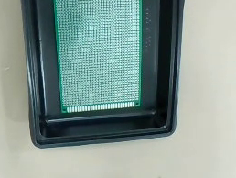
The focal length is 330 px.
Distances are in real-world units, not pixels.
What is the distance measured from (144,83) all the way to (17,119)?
0.427 feet

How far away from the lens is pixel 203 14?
31.3 centimetres

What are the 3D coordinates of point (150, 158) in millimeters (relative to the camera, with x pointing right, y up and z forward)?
(38, -77, 365)

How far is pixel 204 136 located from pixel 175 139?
3.7 cm

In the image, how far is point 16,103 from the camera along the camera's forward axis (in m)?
0.308

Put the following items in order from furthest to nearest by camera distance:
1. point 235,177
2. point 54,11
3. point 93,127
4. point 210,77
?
point 235,177, point 210,77, point 93,127, point 54,11

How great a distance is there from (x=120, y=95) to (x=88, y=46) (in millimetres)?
60

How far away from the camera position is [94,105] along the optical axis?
0.323 m

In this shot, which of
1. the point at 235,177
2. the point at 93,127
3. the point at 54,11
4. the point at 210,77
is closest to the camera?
the point at 54,11

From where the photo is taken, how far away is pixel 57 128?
0.310 m

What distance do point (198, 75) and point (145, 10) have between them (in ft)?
0.300

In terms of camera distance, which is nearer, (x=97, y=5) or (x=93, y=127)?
(x=97, y=5)

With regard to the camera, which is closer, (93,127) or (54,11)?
(54,11)

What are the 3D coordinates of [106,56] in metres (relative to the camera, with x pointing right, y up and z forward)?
(-0.010, 0.030, 0.306)

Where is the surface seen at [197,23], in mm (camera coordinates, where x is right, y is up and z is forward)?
(79, 64, 316)

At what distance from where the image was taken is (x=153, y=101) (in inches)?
13.12

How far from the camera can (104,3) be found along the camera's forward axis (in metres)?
0.286

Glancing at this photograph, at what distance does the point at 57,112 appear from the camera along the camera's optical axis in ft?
1.037

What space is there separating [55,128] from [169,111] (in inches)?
4.36

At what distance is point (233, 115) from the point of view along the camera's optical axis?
1.206 feet

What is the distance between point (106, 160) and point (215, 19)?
0.186 metres

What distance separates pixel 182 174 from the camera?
38.5 cm
